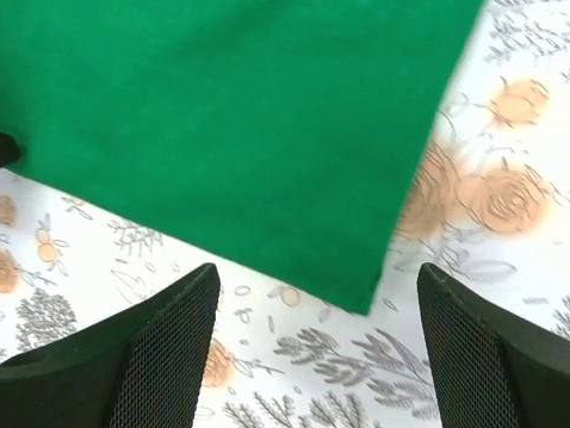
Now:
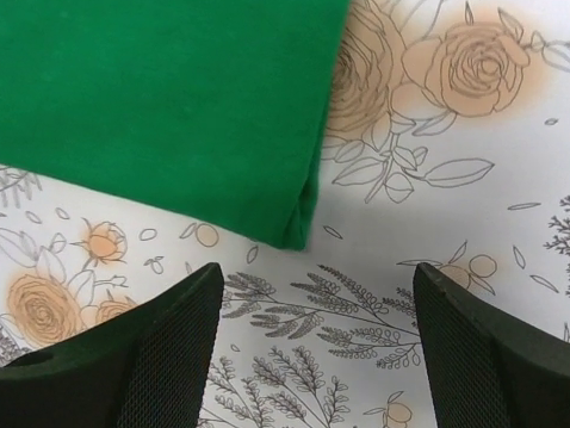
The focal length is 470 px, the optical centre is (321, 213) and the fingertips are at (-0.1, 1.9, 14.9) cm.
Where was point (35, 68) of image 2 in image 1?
[188, 162]
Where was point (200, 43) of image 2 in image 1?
[314, 161]
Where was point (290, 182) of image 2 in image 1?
[363, 260]
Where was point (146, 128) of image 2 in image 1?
[261, 212]
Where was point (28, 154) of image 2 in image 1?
[166, 220]
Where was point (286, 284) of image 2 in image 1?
[347, 341]
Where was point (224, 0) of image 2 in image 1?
[336, 135]
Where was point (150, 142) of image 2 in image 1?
[262, 223]
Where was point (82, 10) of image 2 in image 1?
[233, 128]
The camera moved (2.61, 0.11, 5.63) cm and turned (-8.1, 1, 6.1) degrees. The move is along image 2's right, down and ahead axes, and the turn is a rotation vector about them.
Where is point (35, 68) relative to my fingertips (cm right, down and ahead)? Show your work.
In image 1: (188, 162)
Lens distortion: small
Corrected for the turn = (188, 162) rotated by (8.1, -1, -6.1) degrees = (167, 108)
Disparity in x = 167 − 35 = 132 px
Pixels from centre = 167 − 321 = -154 px
Depth = (focal length × move right − pixels from centre × move ahead) ÷ disparity = (470 × 2.61 − (-154) × 5.63) ÷ 132 = (1226.7 − (-867.02)) ÷ 132 = 2093.72 ÷ 132 = 15.9 cm
Right of the camera ≈ -9.8 cm
Down from the camera ≈ -5.0 cm
Offset = (right, down, depth) − fingertips = (-9.8, -5.0, 15.9) − (-0.1, 1.9, 14.9) = (-9.7, -6.9, 1.0) cm
If I closed now, would that point be between the fingertips? no
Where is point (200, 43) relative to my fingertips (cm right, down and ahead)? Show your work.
In image 1: (314, 161)
Lens distortion: small
Corrected for the turn = (314, 161) rotated by (8.1, -1, -6.1) degrees = (296, 94)
Disparity in x = 296 − 200 = 96 px
Pixels from centre = 296 − 321 = -25 px
Depth = (focal length × move right − pixels from centre × move ahead) ÷ disparity = (470 × 2.61 − (-25) × 5.63) ÷ 96 = (1226.7 − (-140.75)) ÷ 96 = 1367.45 ÷ 96 = 14.2 cm
Right of the camera = (x − centre x) × depth ÷ focal length = (200 − 321) × 14.2 ÷ 470 = -3.7 cm
Down from the camera = (y − centre y) × depth ÷ focal length = (43 − 213) × 14.2 ÷ 470 = -5.1 cm
Offset = (right, down, depth) − fingertips = (-3.7, -5.1, 14.2) − (-0.1, 1.9, 14.9) = (-3.6, -7.0, -0.7) cm
If I closed now, would that point be between the fingertips? no
